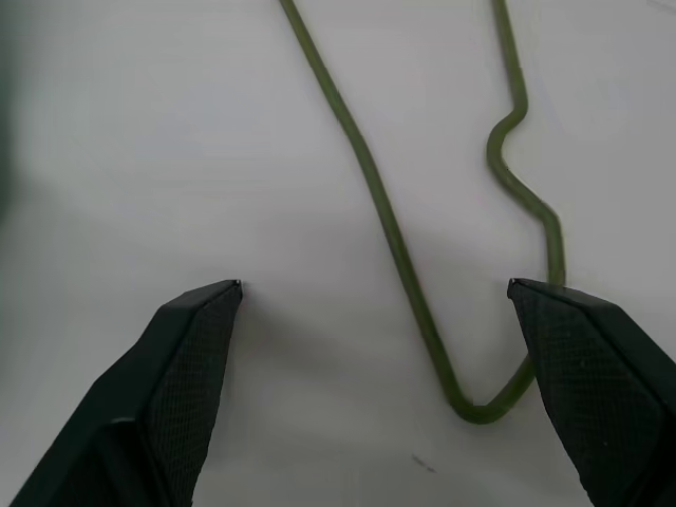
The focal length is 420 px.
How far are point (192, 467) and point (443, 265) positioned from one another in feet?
0.230

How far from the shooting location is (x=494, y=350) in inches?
3.93

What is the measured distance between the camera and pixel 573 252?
0.350 feet

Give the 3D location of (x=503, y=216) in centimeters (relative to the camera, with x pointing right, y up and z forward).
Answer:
(4.4, 1.0, 10.9)

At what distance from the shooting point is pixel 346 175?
11.0 cm

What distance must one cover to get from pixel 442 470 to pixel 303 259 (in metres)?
0.058

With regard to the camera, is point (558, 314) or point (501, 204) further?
point (501, 204)

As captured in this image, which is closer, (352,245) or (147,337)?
(147,337)

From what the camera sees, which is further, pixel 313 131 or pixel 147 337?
pixel 313 131

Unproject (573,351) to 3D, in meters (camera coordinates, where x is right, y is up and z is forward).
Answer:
(0.043, -0.018, 0.075)

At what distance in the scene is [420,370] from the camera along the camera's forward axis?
0.327 feet

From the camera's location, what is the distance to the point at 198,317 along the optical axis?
7.5 centimetres

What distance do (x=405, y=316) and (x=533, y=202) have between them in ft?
0.148

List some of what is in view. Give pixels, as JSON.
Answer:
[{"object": "hanger", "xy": [400, 255]}]

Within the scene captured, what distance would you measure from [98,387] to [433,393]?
0.070m

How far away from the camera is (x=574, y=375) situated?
0.242ft

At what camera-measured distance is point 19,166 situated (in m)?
0.108

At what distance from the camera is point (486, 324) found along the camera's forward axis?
0.101 m
